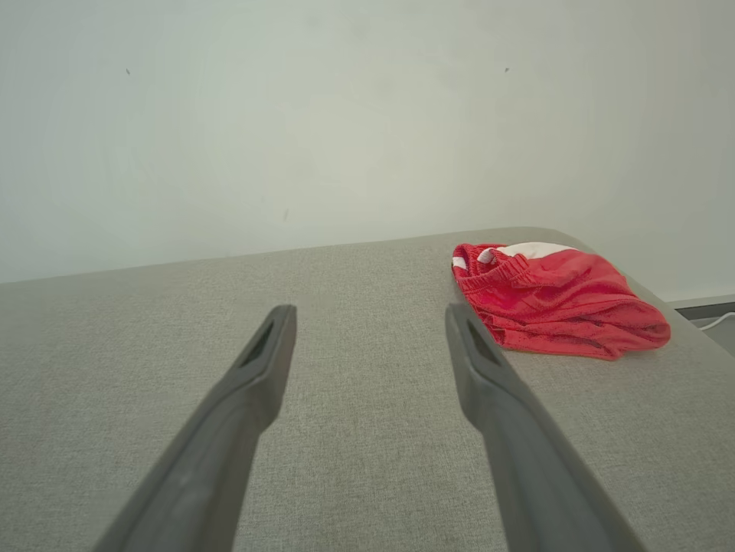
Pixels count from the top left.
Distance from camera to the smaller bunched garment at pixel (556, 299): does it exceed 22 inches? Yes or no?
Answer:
no
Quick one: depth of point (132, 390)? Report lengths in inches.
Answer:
11.5 inches
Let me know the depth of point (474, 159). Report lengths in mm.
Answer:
612 millimetres
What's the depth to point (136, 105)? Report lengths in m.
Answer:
0.556 metres
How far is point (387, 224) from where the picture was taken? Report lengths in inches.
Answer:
26.0 inches
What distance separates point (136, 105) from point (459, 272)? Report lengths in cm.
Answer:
53.1 centimetres
